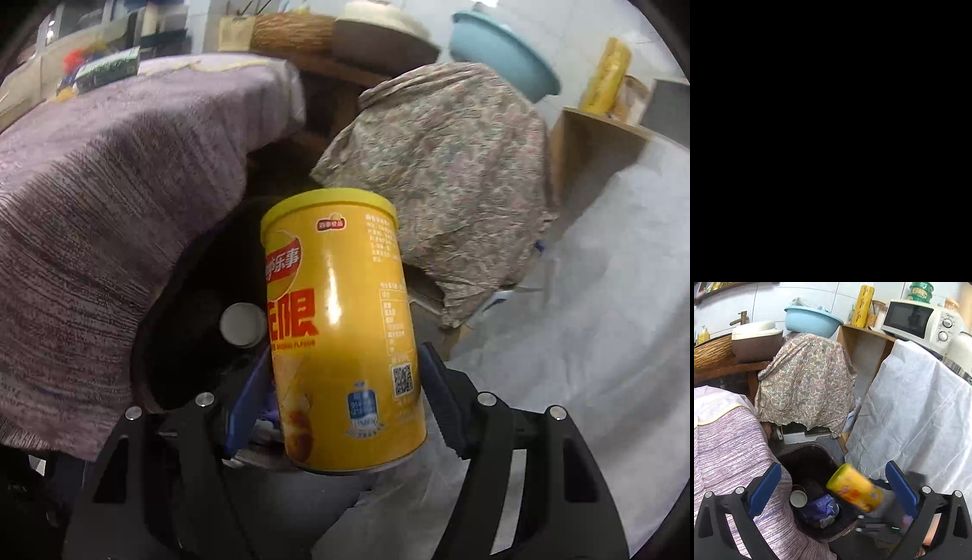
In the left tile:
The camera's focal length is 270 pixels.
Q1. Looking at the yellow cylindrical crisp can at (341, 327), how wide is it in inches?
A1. 2.3 in

